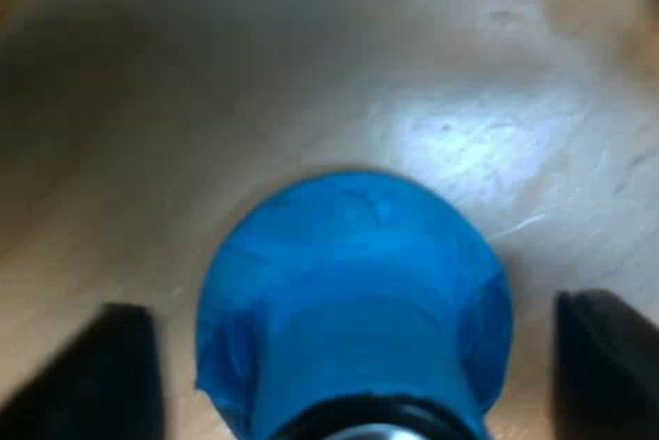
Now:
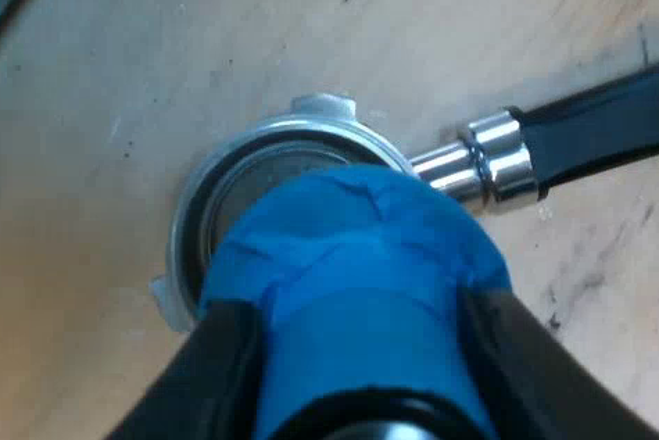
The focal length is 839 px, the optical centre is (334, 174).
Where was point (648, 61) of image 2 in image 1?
out of view
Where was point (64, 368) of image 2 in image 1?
[403, 48]
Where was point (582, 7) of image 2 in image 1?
out of view
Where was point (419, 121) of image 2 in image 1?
out of view
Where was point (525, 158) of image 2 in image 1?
out of view
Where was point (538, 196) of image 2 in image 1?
out of view
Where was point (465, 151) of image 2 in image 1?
out of view
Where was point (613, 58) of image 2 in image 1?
out of view
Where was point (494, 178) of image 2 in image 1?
out of view
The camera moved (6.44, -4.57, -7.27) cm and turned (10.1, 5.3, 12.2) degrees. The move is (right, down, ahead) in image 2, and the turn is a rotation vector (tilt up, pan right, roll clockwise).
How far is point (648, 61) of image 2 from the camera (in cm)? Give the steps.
Same point in image 1: out of view, so can't triangulate
Depth ≈ 23.8 cm
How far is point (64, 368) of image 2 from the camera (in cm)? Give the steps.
Same point in image 1: (403, 48)
Lens distortion: small
With the camera's turn undone = (403, 48) rotated by (-10.1, -5.3, -12.2) degrees = (313, 193)
Parallax in x = 313 - 64 = 249 px
Pixels from centre = 313 - 334 = -21 px
Depth = (focal length * move right - pixels from centre * move ahead) / parallax = (839 * 6.44 - (-21) * (-7.27)) / 249 = (5403.16 - 152.67) / 249 = 5250.49 / 249 = 21.1 cm
